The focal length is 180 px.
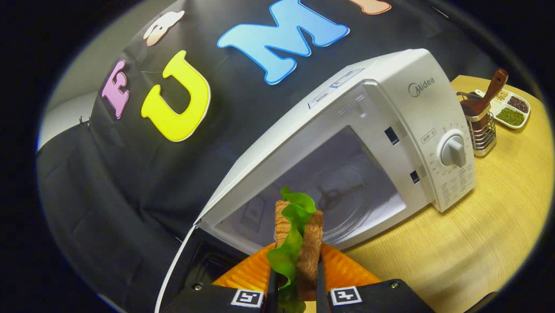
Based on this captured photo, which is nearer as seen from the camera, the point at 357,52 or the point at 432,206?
the point at 432,206

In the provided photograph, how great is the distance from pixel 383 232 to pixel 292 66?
50.3 cm

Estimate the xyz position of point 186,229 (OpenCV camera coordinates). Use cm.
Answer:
(-44.8, 38.1, 68.5)

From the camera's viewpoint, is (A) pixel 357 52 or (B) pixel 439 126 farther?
(A) pixel 357 52

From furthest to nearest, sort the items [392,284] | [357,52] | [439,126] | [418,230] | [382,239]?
[357,52] > [382,239] > [418,230] > [439,126] > [392,284]

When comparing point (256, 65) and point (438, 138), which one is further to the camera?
point (256, 65)

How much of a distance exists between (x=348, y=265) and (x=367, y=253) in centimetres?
19.2

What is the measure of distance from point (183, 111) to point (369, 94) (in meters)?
0.562

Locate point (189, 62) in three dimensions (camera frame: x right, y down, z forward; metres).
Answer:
(-0.301, -0.359, 0.448)

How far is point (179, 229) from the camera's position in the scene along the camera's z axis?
68.7cm

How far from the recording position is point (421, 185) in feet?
0.550

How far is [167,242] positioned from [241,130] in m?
0.799

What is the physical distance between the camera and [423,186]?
167 millimetres

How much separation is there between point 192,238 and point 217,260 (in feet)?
0.165

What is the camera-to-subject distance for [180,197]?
0.635 metres

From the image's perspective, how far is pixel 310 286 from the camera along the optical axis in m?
0.081

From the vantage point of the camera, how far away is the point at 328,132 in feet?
0.513

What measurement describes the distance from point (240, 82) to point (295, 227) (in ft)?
1.572

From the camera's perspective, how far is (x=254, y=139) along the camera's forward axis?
0.521 meters

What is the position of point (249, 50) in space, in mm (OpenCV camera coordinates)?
(-93, -359, 423)

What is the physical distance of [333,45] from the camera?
1.278ft

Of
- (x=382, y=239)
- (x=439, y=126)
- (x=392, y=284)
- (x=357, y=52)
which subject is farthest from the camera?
(x=357, y=52)

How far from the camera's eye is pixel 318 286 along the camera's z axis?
6.7cm
